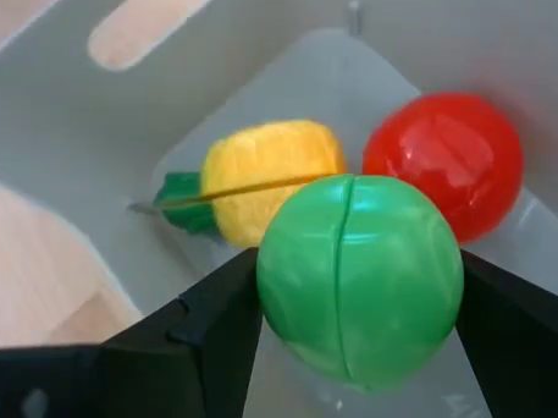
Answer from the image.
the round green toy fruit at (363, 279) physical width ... 43mm.
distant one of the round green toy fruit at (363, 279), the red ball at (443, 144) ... The red ball.
